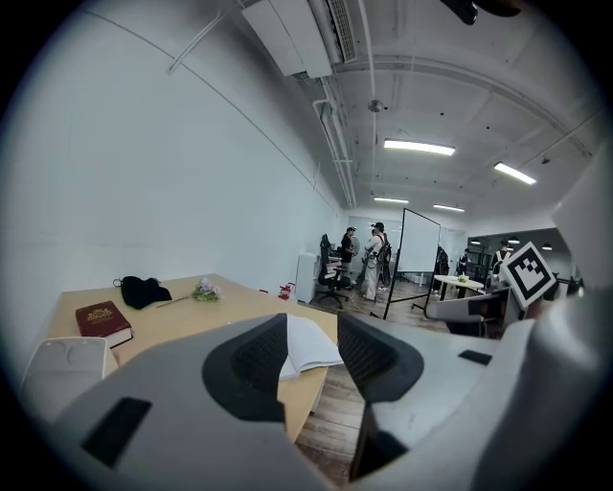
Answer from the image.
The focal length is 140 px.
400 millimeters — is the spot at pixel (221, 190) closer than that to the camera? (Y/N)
N
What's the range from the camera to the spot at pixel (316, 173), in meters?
About 2.728 meters from the camera.
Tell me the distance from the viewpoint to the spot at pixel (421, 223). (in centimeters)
Its depth is about 192.8 centimeters.
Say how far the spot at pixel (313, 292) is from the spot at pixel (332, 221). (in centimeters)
Close to 242.6 centimeters.
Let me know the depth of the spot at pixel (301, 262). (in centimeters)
I'd say 248.0 centimeters.
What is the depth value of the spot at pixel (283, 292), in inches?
That's 60.3 inches.
